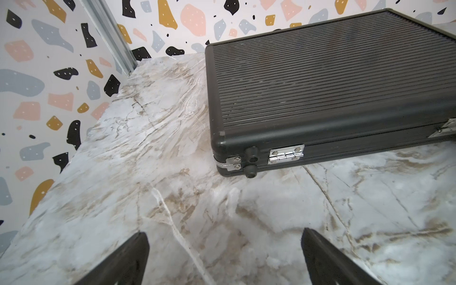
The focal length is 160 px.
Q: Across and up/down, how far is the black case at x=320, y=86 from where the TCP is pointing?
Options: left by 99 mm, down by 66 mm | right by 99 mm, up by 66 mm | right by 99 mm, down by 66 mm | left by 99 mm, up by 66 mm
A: right by 99 mm, up by 66 mm
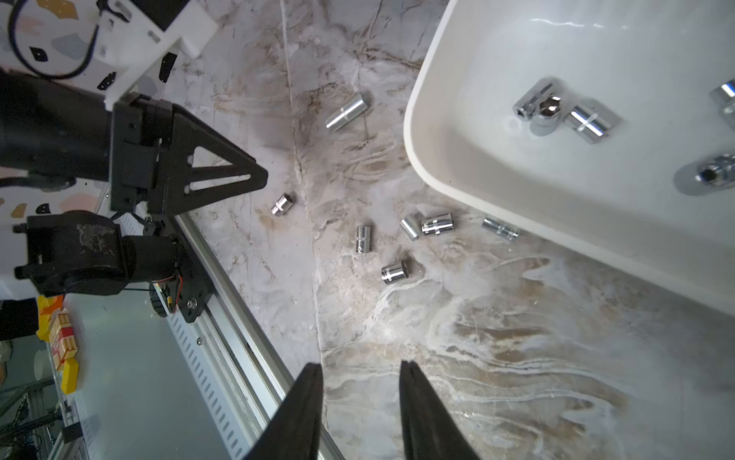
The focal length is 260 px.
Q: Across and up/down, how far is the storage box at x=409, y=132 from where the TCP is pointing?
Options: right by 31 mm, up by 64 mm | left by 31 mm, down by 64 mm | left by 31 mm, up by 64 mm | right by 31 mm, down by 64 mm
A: right by 31 mm, up by 64 mm
